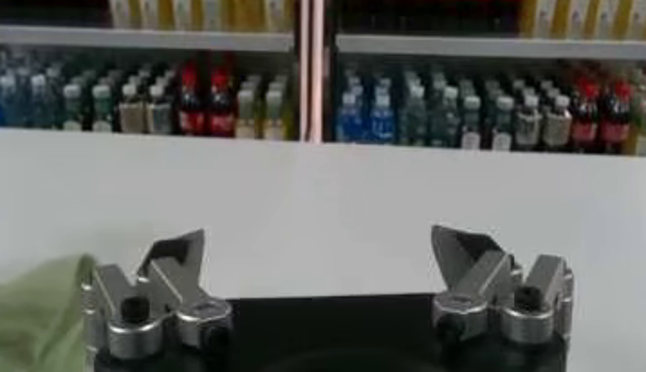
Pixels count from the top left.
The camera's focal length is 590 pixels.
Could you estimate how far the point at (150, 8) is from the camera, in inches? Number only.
52.9
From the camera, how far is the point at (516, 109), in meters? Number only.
1.395
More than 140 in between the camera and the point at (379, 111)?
no
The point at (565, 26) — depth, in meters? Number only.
1.313
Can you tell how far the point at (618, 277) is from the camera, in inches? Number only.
16.8
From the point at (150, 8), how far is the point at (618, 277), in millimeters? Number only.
1199
